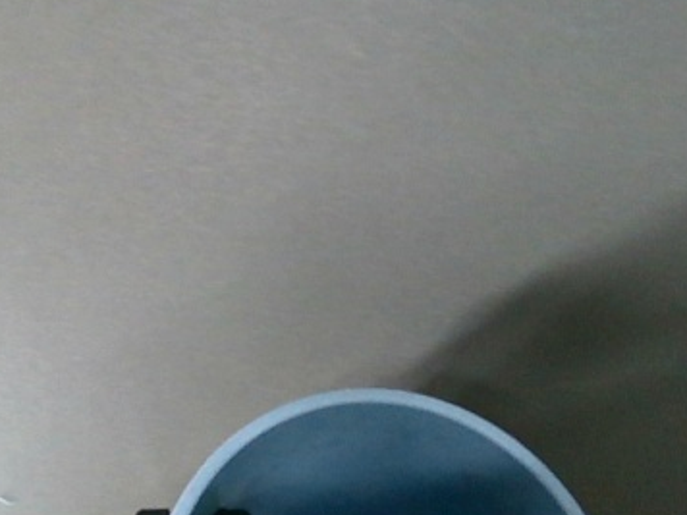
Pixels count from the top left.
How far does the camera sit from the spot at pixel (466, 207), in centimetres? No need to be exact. 16cm
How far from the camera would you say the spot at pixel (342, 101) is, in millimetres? 161mm
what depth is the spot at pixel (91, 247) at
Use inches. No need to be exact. 8in
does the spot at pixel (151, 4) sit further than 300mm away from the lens nope
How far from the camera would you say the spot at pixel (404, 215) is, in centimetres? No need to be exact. 17cm
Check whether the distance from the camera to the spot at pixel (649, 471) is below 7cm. nope
